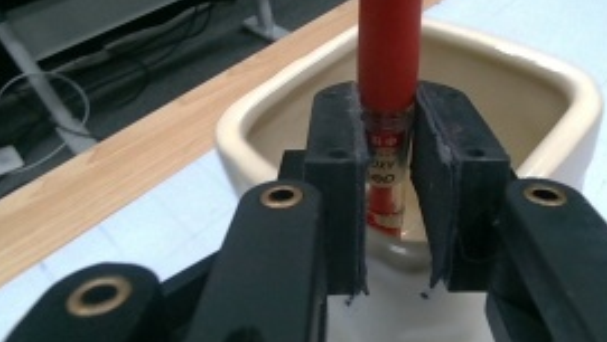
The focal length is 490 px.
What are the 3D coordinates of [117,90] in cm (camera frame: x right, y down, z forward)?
(-63.6, -28.1, 176.2)

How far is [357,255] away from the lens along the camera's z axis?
0.083m

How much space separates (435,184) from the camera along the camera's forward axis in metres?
0.087

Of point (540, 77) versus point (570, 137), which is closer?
point (570, 137)

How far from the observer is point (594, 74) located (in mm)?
278

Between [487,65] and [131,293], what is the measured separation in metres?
0.116

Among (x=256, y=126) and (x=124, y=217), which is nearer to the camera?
(x=256, y=126)

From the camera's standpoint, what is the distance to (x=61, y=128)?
1506 millimetres

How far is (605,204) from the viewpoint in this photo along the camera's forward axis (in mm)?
213

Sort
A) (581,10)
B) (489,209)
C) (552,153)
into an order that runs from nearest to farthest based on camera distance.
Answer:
(489,209), (552,153), (581,10)

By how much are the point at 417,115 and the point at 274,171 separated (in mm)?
34

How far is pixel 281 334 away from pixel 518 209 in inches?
1.58

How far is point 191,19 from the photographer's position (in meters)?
2.074

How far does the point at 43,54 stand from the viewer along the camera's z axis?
1.454 metres

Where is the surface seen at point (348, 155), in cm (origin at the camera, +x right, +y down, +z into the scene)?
(0.8, -0.3, 8.1)

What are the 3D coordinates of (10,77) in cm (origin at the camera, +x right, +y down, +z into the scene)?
(-79.5, -25.9, 142.1)

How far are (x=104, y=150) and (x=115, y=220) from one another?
0.302ft

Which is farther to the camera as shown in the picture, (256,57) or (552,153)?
(256,57)

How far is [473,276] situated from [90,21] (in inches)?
63.54

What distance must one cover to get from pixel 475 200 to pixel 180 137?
11.30 inches

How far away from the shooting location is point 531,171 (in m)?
0.097

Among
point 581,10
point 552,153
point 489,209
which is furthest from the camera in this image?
point 581,10

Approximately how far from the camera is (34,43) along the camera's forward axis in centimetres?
142.1
